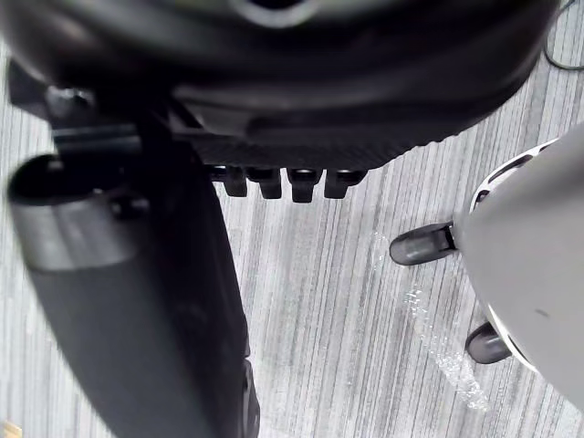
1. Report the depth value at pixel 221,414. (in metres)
~0.068 metres
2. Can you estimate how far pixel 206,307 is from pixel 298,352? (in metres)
~0.589 metres
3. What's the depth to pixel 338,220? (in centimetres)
~56.2 centimetres
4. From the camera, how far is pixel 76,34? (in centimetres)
~4.0 centimetres
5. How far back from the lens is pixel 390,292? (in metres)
~0.555 metres
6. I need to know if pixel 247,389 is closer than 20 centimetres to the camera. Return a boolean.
true
